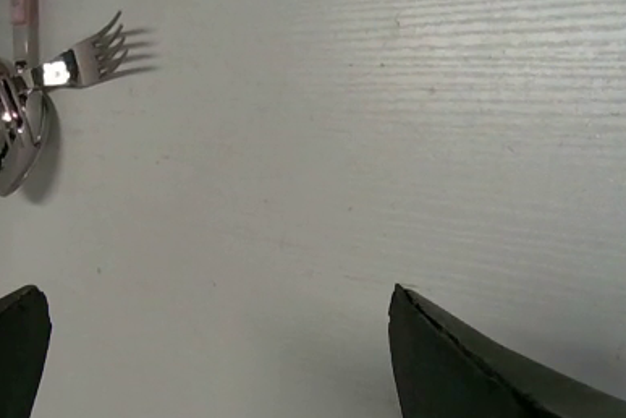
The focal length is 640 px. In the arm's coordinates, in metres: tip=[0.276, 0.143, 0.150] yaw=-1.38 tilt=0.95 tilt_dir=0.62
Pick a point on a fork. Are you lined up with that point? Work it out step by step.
Fork: at (94, 59)
Where the gripper would land if lowered straight down: (392, 256)
Gap right in the image: about -0.161 m
Gap up in the image: about 0.097 m
Image right, in the arm's axes = (cos(yaw), sin(yaw)) = (cos(-1.38), sin(-1.38)) = (0.190, -0.982)
Image up, in the arm's axes = (-sin(yaw), cos(yaw)) = (0.982, 0.190)
Move = gap right * image right + gap up * image up = -0.161 * (0.190, -0.982) + 0.097 * (0.982, 0.190) = (0.065, 0.177) m
New position = tip + move = (0.276, 0.143) + (0.065, 0.177) = (0.341, 0.320) m
Distance to move = sqrt(0.065^2 + 0.177^2) = 0.189 m
Lined up (within 0.02 m)? 0.189 >= 0.02, so no
